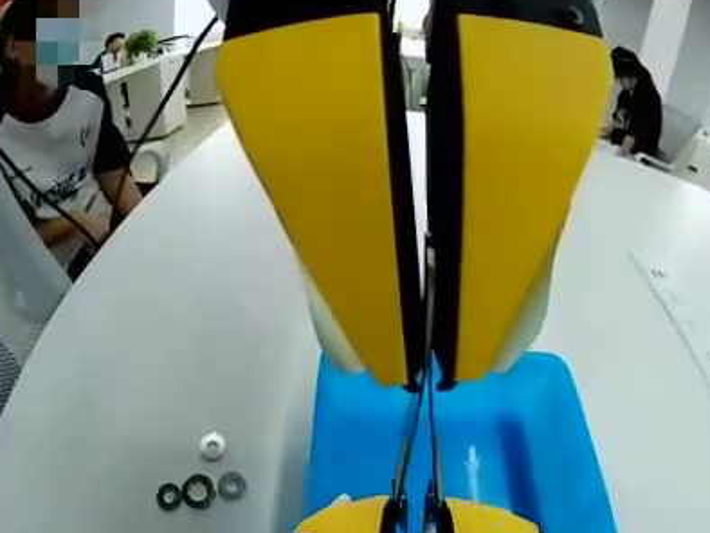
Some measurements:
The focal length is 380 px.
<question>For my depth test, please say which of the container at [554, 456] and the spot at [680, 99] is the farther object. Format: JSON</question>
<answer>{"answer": "spot at [680, 99]"}</answer>
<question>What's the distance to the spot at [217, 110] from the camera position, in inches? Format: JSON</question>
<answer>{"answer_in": 137.7}</answer>
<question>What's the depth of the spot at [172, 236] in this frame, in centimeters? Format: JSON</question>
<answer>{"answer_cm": 34.1}</answer>
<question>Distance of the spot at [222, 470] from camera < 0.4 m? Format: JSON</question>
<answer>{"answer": true}</answer>
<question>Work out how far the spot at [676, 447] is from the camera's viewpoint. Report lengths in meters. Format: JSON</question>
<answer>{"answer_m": 0.165}</answer>
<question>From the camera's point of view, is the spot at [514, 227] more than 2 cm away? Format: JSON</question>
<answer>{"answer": true}</answer>
